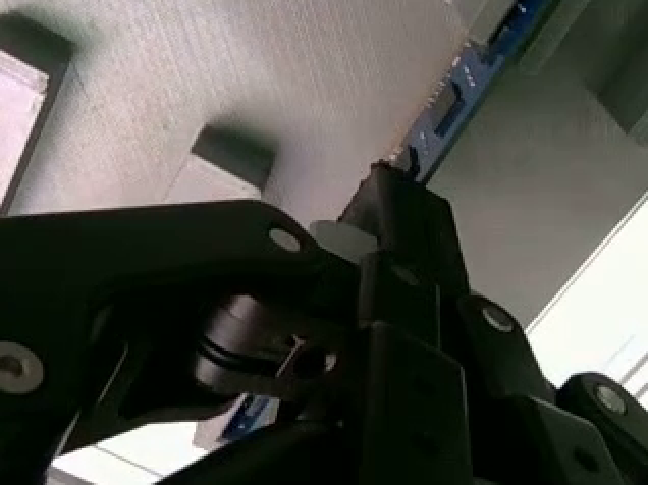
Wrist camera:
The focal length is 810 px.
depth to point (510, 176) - 6.9 inches
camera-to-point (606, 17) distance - 6.2 inches
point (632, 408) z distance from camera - 4.8 inches
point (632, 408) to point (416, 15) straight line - 3.3 inches
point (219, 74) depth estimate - 6.6 inches
